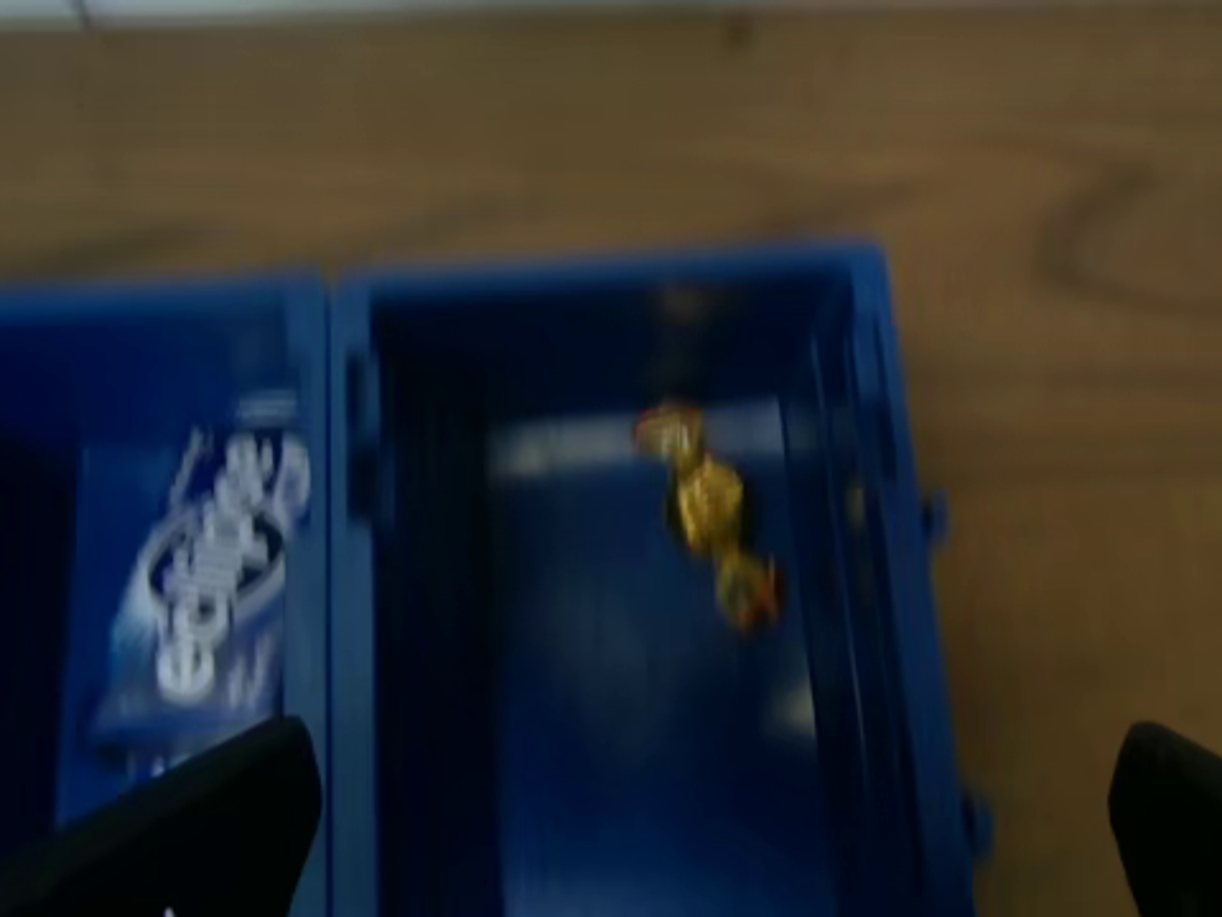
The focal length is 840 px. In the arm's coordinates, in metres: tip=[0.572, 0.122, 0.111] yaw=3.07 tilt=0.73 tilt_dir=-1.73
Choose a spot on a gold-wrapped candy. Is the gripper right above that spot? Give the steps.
Gold-wrapped candy: pixel (709, 520)
Where the gripper would land: (691, 691)
Error right in the picture ≈ 0.003 m
Error up in the picture ≈ 0.042 m
Picture right, in the arm's axes = (cos(yaw), sin(yaw)) = (cos(3.07), sin(3.07)) = (-0.997, 0.072)
Picture up, in the arm's axes = (-sin(yaw), cos(yaw)) = (-0.072, -0.997)
Move = error right × picture right + error up × picture up = 0.003 × (-0.997, 0.072) + 0.042 × (-0.072, -0.997) = (-0.006, -0.042) m
Target = tip + move = (0.572, 0.122) + (-0.006, -0.042) = (0.566, 0.080) m
Distance to move = √((-0.006)² + (-0.042)²) = 0.042 m
Lined up (within 0.02 m)? 0.042 ≥ 0.02, so no
